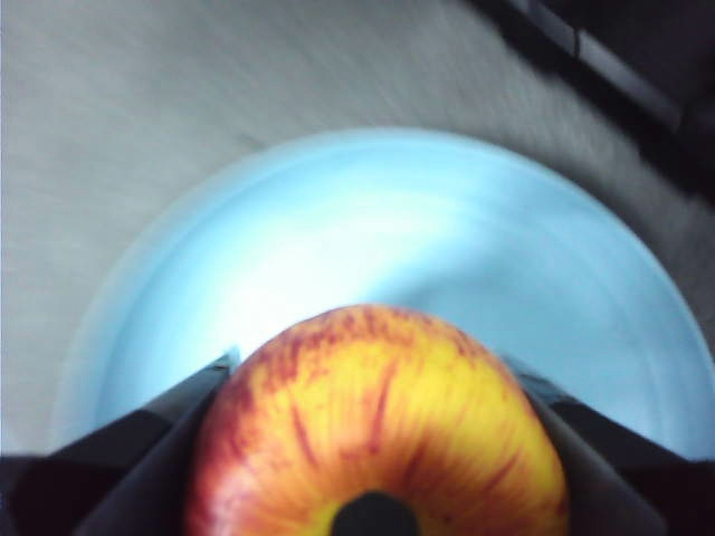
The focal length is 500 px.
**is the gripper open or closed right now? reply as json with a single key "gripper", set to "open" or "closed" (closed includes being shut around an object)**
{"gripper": "closed"}

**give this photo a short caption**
apple held above a light blue plate

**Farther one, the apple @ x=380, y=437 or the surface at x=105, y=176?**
The surface at x=105, y=176.

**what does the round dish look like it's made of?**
it looks like smooth plastic or glazed ceramic, but it's too blurry to be sure.

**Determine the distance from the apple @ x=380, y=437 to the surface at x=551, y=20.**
About 150 millimetres.

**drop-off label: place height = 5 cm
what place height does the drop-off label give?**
5 cm

